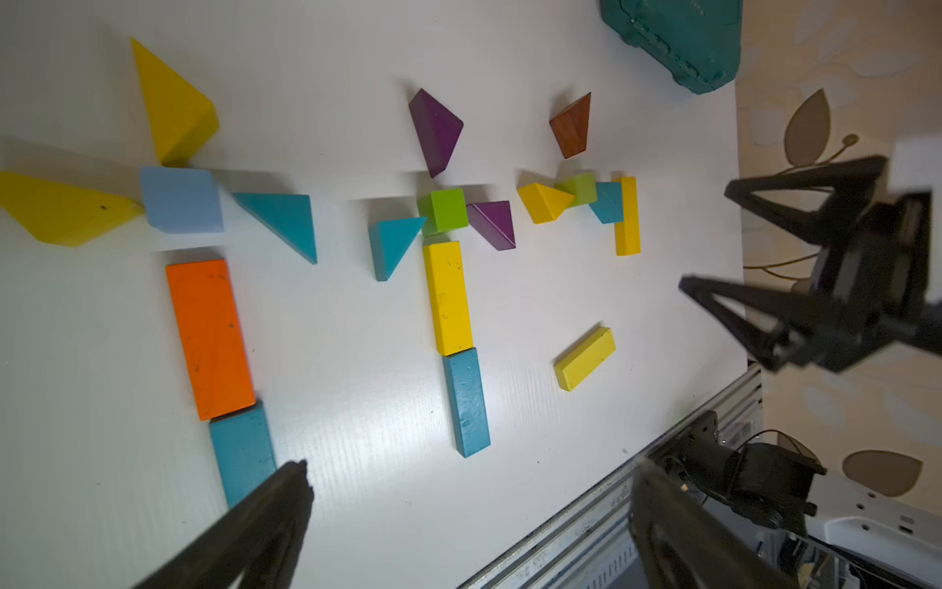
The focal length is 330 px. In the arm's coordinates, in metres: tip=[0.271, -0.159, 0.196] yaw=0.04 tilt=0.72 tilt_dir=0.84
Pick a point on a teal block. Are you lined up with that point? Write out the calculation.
Teal block: pixel (462, 371)
Going straight down, the gripper lands at: (344, 368)
Gap right in the image: about 0.097 m
Gap up in the image: about -0.010 m
Image right, in the arm's axes = (cos(yaw), sin(yaw)) = (cos(0.04), sin(0.04)) = (0.999, 0.040)
Image up, in the arm's axes = (-sin(yaw), cos(yaw)) = (-0.040, 0.999)
Move = gap right * image right + gap up * image up = 0.097 * (0.999, 0.040) + (-0.010) * (-0.040, 0.999) = (0.097, -0.006) m
Goal = tip + move = (0.271, -0.159) + (0.097, -0.006) = (0.368, -0.165) m
Distance to move = sqrt(0.097^2 + (-0.006)^2) = 0.097 m
Lined up (within 0.02 m)? 0.097 >= 0.02, so no
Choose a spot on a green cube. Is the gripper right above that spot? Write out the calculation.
Green cube: pixel (443, 205)
Going straight down, the gripper lands at: (344, 368)
Gap right in the image: about 0.066 m
Gap up in the image: about 0.118 m
Image right, in the arm's axes = (cos(yaw), sin(yaw)) = (cos(0.04), sin(0.04)) = (0.999, 0.040)
Image up, in the arm's axes = (-sin(yaw), cos(yaw)) = (-0.040, 0.999)
Move = gap right * image right + gap up * image up = 0.066 * (0.999, 0.040) + 0.118 * (-0.040, 0.999) = (0.061, 0.121) m
Goal = tip + move = (0.271, -0.159) + (0.061, 0.121) = (0.332, -0.038) m
Distance to move = sqrt(0.061^2 + 0.121^2) = 0.136 m
Lined up (within 0.02 m)? 0.136 >= 0.02, so no
